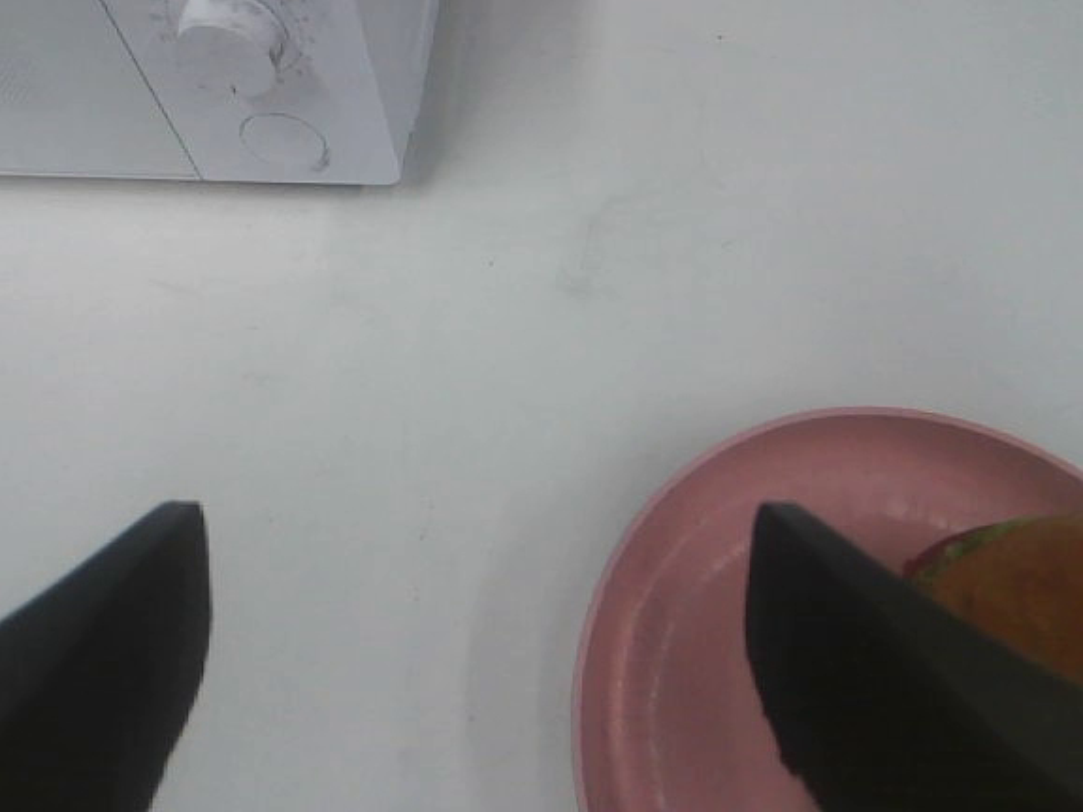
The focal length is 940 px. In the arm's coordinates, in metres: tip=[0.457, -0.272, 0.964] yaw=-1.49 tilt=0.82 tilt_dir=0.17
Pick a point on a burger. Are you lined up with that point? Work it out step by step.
Burger: pixel (1019, 573)
Going straight down, the gripper lands at: (524, 704)
Offset right in the image: about 0.129 m
Offset up in the image: about 0.025 m
Image right, in the arm's axes = (cos(yaw), sin(yaw)) = (cos(-1.49), sin(-1.49)) = (0.081, -0.997)
Image up, in the arm's axes = (-sin(yaw), cos(yaw)) = (0.997, 0.081)
Move = offset right * image right + offset up * image up = 0.129 * (0.081, -0.997) + 0.025 * (0.997, 0.081) = (0.035, -0.127) m
Goal = tip + move = (0.457, -0.272) + (0.035, -0.127) = (0.492, -0.399) m
Distance to move = sqrt(0.035^2 + (-0.127)^2) = 0.132 m
Lined up (within 0.02 m)? 0.132 >= 0.02, so no
